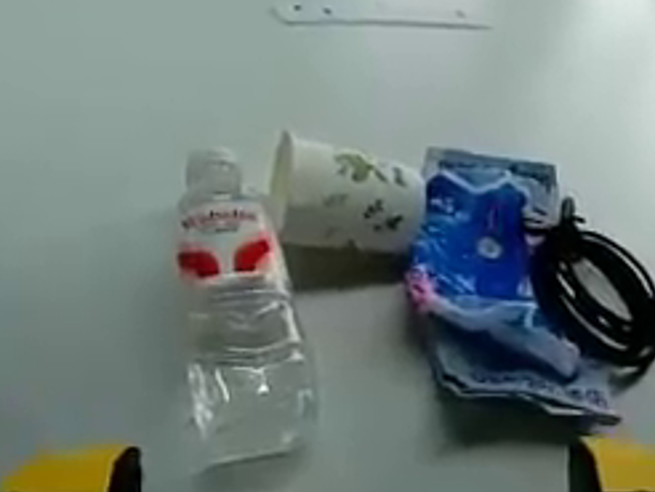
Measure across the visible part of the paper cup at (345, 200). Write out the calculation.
Physical size ≈ 5.4 cm
Endpoints: (334, 247), (358, 151)
Apparent size = √((358 - 334)² + (247 - 151)²) = 99 px
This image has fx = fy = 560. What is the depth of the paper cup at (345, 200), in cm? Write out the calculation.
Depth = focal length · physical size / apparent size = 560 · 5.4 / 99 = 30.5 cm
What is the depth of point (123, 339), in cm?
26.2
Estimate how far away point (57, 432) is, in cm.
21.6
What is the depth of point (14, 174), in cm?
32.6
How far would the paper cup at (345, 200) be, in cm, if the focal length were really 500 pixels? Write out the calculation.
Depth = focal length · physical size / apparent size = 500 · 5.4 / 99 = 27.3 cm
